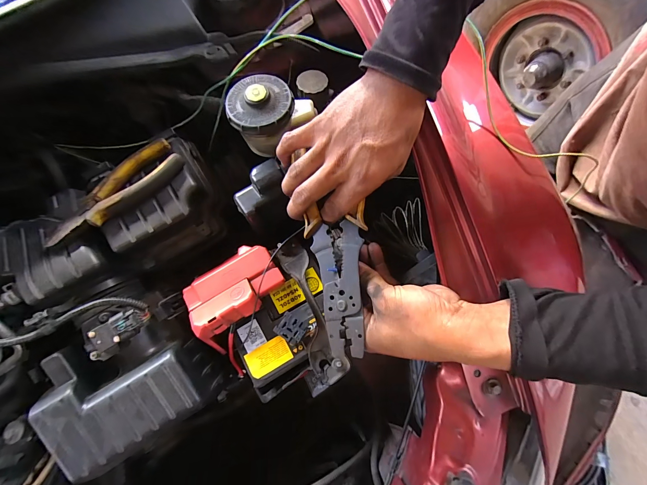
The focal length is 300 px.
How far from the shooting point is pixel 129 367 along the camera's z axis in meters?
0.351

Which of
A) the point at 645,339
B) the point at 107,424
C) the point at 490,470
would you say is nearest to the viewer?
the point at 645,339

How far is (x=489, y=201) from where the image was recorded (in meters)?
0.303

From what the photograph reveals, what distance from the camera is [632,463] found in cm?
90.3

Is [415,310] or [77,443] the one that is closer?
[415,310]

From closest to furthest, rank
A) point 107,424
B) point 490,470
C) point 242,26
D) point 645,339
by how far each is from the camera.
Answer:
point 645,339 < point 490,470 < point 107,424 < point 242,26

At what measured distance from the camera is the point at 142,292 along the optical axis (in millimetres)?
387

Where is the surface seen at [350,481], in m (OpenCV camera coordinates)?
(0.040, 0.346, 0.431)

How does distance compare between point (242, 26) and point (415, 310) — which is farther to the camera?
point (242, 26)

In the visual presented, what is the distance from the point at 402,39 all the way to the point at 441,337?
23.5 centimetres

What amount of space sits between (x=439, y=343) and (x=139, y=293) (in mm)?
361

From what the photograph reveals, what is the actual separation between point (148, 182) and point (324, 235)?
196 millimetres

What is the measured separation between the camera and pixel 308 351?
0.350 meters

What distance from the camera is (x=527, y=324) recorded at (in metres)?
0.225

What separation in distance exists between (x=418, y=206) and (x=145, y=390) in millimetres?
413

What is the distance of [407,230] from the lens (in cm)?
43.9

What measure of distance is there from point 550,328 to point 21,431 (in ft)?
1.785

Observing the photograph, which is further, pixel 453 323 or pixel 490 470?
pixel 490 470

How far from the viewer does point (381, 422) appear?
60.4 centimetres

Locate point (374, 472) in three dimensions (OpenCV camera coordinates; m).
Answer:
(0.069, 0.313, 0.404)

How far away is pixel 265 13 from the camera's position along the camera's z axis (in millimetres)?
392

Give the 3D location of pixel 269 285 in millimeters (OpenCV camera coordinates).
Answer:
(-64, 51, 351)

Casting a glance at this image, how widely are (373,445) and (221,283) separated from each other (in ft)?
1.068
